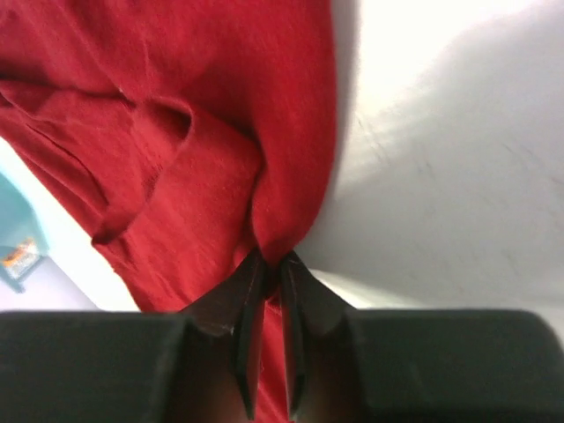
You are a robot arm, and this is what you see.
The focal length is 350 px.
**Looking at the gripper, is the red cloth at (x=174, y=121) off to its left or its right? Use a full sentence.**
Measured against the claw, the red cloth lies left.

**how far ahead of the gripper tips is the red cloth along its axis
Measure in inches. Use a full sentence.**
Only counting the approach direction, the red cloth is forward of the fingertip plane by 0.8 in.

